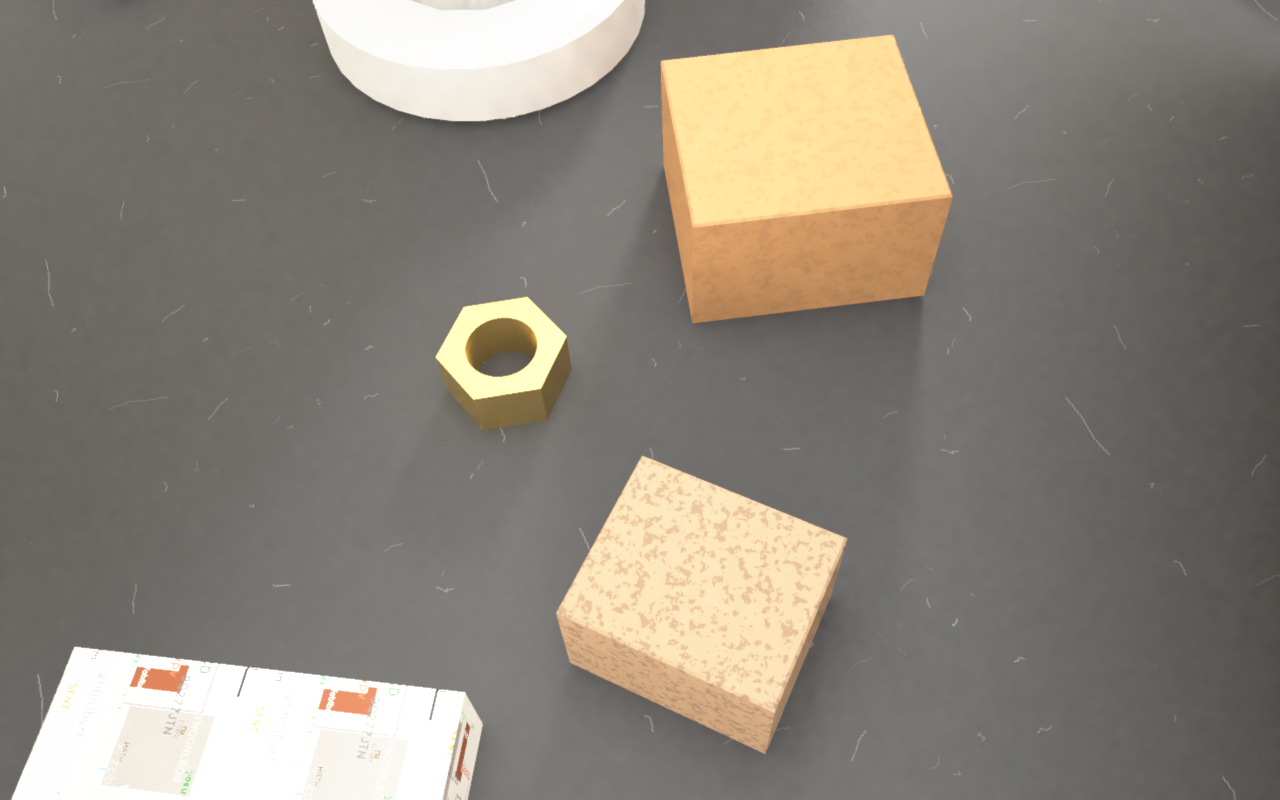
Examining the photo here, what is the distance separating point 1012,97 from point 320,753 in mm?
361

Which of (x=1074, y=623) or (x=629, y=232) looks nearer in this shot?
(x=1074, y=623)

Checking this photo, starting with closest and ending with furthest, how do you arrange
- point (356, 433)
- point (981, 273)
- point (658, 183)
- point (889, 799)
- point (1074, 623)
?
point (889, 799) < point (1074, 623) < point (356, 433) < point (981, 273) < point (658, 183)

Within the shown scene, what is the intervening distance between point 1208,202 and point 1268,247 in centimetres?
2.8

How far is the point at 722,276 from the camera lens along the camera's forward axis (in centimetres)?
37.4

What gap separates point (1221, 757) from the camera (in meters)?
0.309

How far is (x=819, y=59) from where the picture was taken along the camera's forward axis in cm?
38.9

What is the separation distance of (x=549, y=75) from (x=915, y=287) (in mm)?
170

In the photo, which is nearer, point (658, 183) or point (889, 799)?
point (889, 799)

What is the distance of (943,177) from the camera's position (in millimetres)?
357

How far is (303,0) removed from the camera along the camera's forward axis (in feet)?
1.646

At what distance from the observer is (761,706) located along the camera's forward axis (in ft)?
0.917

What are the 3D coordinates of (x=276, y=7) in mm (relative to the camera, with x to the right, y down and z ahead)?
(-166, -179, 500)

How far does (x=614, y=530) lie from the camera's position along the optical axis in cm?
30.7

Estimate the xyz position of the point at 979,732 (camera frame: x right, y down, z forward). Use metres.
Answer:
(0.098, 0.096, 0.315)

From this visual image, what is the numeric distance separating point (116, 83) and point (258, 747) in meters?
0.323

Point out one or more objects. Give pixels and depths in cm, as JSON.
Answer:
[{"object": "nut", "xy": [495, 338], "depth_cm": 38.4}]

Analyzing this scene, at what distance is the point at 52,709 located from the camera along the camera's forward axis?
29.7 cm
